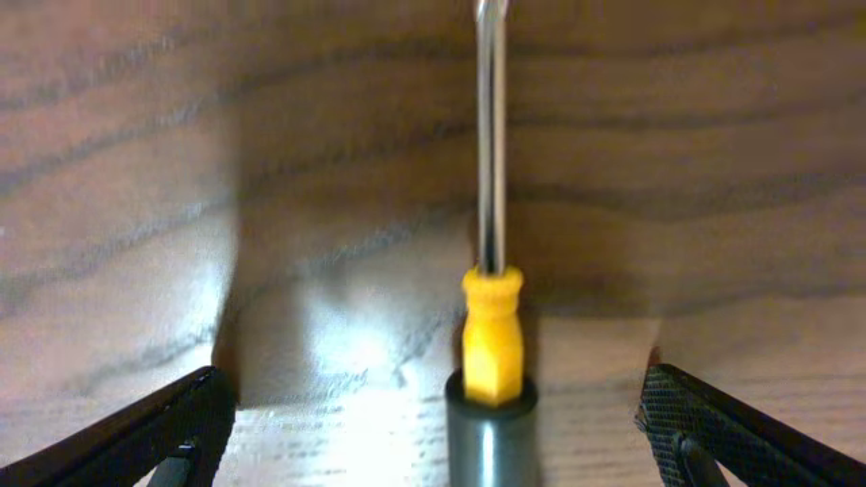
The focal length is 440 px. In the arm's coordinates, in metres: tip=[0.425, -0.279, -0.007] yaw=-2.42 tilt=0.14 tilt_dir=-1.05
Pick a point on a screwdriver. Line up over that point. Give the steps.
Screwdriver: at (493, 337)
Where the gripper would land: (427, 396)
Offset right in the picture ~ 0.012 m
Offset up in the picture ~ 0.021 m
Picture right, in the arm's axes = (cos(yaw), sin(yaw)) = (cos(-2.42), sin(-2.42)) = (-0.751, -0.661)
Picture up, in the arm's axes = (-sin(yaw), cos(yaw)) = (0.661, -0.751)
Move = offset right * picture right + offset up * picture up = 0.012 * (-0.751, -0.661) + 0.021 * (0.661, -0.751) = (0.005, -0.024) m
Target = tip + move = (0.425, -0.279) + (0.005, -0.024) = (0.430, -0.303) m
Length of the move = sqrt(0.005**2 + (-0.024)**2) = 0.025 m
Already lined up (within 0.02 m)? 0.025 >= 0.02, so no
